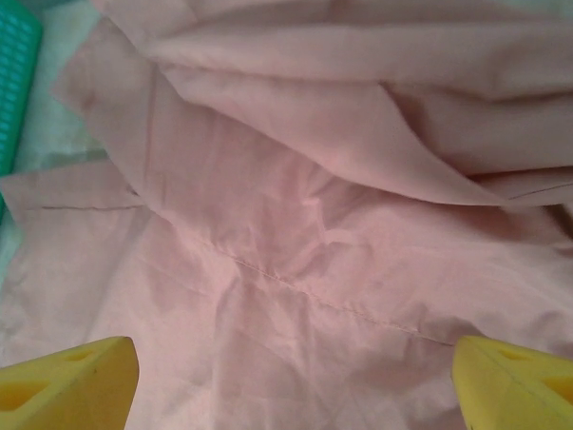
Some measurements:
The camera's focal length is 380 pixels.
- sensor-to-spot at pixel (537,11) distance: 7.6 in
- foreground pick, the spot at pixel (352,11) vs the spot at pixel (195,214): the spot at pixel (352,11)
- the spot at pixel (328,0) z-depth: 9.9 in
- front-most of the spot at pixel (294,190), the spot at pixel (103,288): the spot at pixel (294,190)
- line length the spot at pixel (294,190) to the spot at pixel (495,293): 5.1 in
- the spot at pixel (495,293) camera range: 7.3 in
